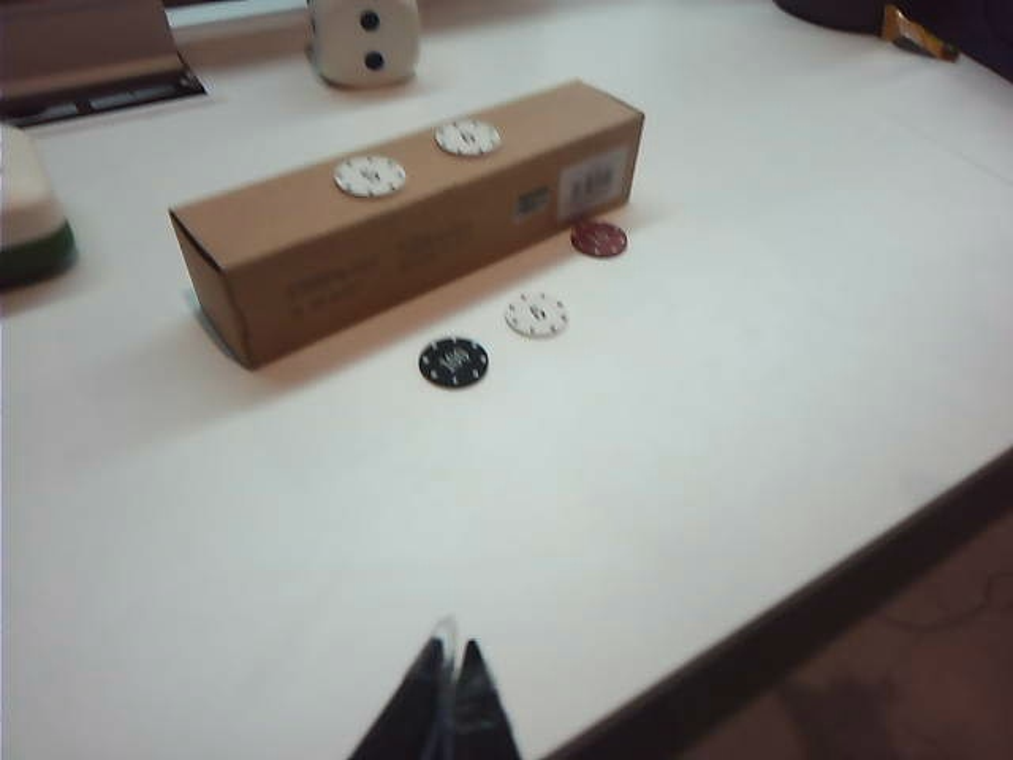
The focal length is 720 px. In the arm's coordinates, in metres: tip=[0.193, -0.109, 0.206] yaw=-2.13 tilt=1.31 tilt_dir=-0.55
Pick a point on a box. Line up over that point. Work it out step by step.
Box: pixel (293, 260)
Where the gripper would land: below the picture
Error right in the picture ~ -0.108 m
Error up in the picture ~ 0.258 m
Picture right, in the arm's axes = (cos(yaw), sin(yaw)) = (cos(-2.13), sin(-2.13)) = (-0.531, -0.848)
Picture up, in the arm's axes = (-sin(yaw), cos(yaw)) = (0.848, -0.531)
Move = error right * picture right + error up * picture up = -0.108 * (-0.531, -0.848) + 0.258 * (0.848, -0.531) = (0.276, -0.045) m
Target = tip + move = (0.193, -0.109) + (0.276, -0.045) = (0.469, -0.154) m
Length of the move = sqrt(0.276**2 + (-0.045)**2) = 0.280 m
Lined up already (within 0.02 m)? 0.280 >= 0.02, so no
